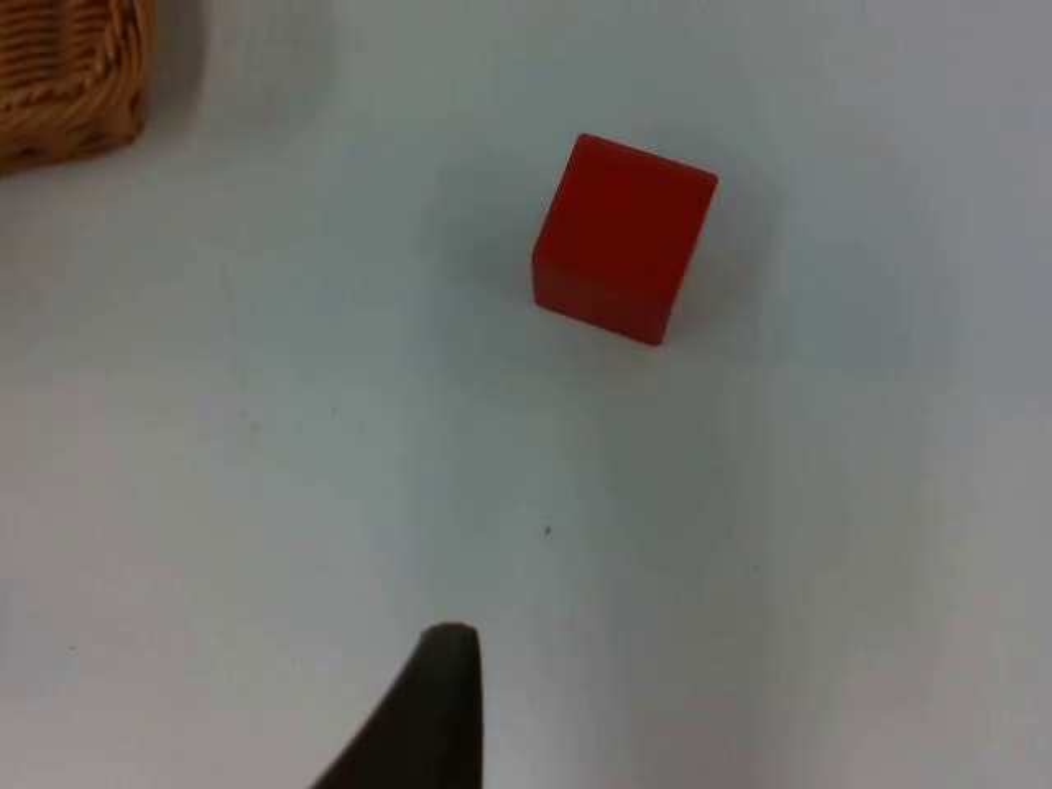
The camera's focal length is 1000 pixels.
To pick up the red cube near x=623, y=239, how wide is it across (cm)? Something like 4.9 cm.
